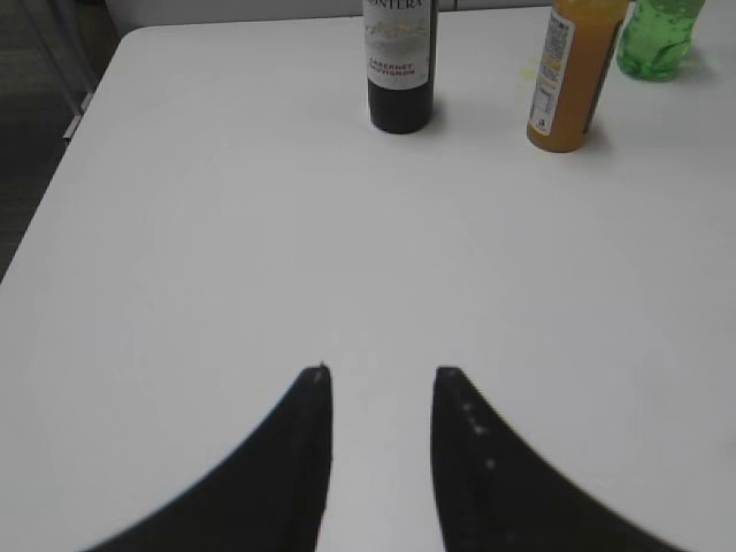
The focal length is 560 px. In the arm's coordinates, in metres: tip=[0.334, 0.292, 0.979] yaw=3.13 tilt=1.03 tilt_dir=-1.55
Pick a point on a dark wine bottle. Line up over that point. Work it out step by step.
Dark wine bottle: at (399, 25)
Spot straight below the gripper: below the picture
Offset right in the picture ≈ 0.009 m
Offset up in the picture ≈ 0.361 m
Picture right, in the arm's axes = (cos(yaw), sin(yaw)) = (cos(3.13), sin(3.13)) = (-1.000, 0.012)
Picture up, in the arm's axes = (-sin(yaw), cos(yaw)) = (-0.012, -1.000)
Move = offset right × picture right + offset up × picture up = 0.009 × (-1.000, 0.012) + 0.361 × (-0.012, -1.000) = (-0.013, -0.361) m
New position = tip + move = (0.334, 0.292) + (-0.013, -0.361) = (0.321, -0.069) m
Length of the move = √((-0.013)² + (-0.361)²) = 0.361 m
Lined up already (within 0.02 m)? 0.361 ≥ 0.02, so no
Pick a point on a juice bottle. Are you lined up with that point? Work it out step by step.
Juice bottle: at (583, 25)
Spot straight below the gripper: below the picture
Offset right in the picture ≈ 0.140 m
Offset up in the picture ≈ 0.337 m
Picture right, in the arm's axes = (cos(yaw), sin(yaw)) = (cos(3.13), sin(3.13)) = (-1.000, 0.012)
Picture up, in the arm's axes = (-sin(yaw), cos(yaw)) = (-0.012, -1.000)
Move = offset right × picture right + offset up × picture up = 0.140 × (-1.000, 0.012) + 0.337 × (-0.012, -1.000) = (-0.144, -0.335) m
New position = tip + move = (0.334, 0.292) + (-0.144, -0.335) = (0.190, -0.043) m
Length of the move = √((-0.144)² + (-0.335)²) = 0.365 m
Lined up (within 0.02 m)? 0.365 ≥ 0.02, so no
